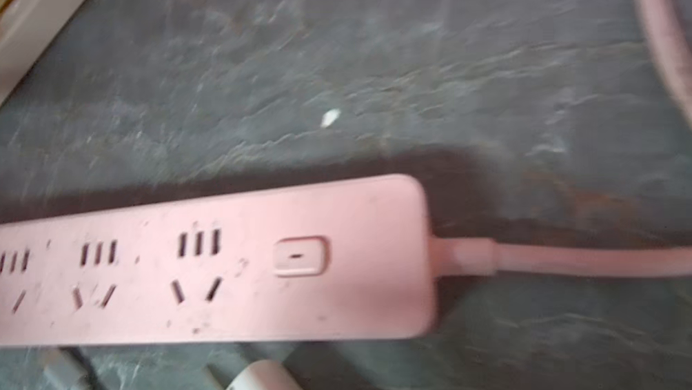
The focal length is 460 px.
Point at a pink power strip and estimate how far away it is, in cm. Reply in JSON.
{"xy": [298, 263], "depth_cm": 14.2}
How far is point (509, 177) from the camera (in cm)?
15.5
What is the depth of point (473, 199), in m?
0.157
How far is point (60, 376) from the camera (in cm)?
18.5
